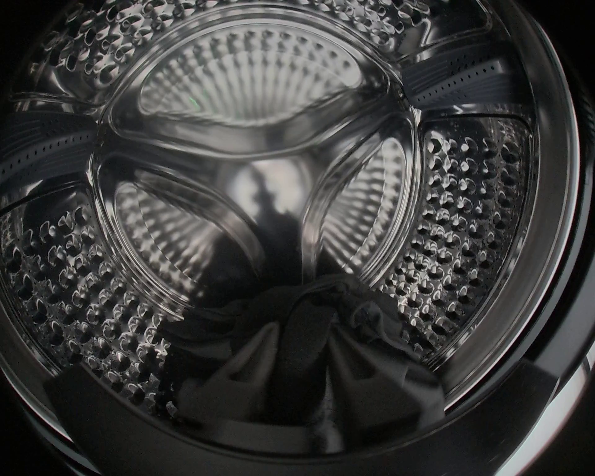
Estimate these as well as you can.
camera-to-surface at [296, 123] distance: 14.4 centimeters.
